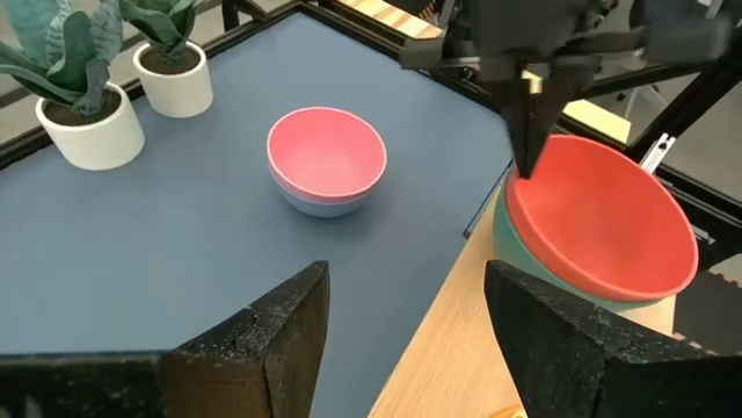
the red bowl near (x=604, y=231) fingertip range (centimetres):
30
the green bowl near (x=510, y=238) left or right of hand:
right
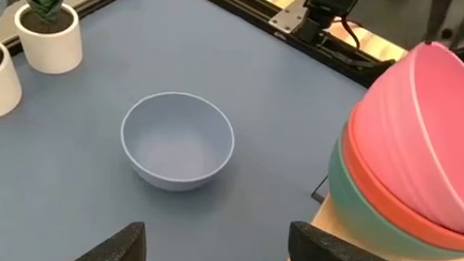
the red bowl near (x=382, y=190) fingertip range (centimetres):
20
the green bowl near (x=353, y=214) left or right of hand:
right
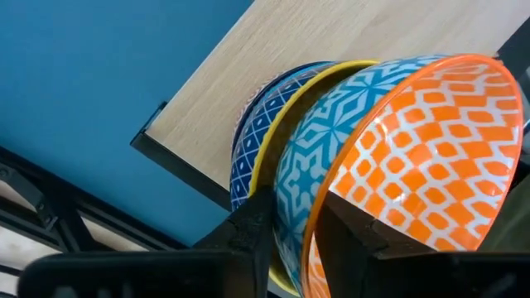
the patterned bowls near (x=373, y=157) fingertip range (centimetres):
7
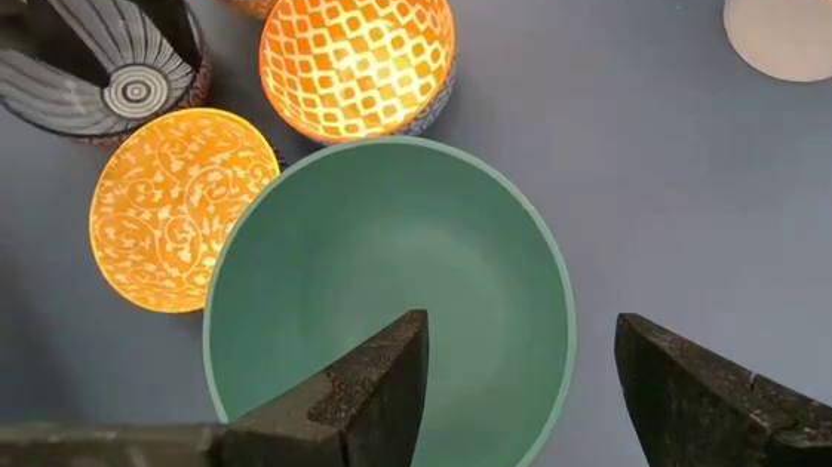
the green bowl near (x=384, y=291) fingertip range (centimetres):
15
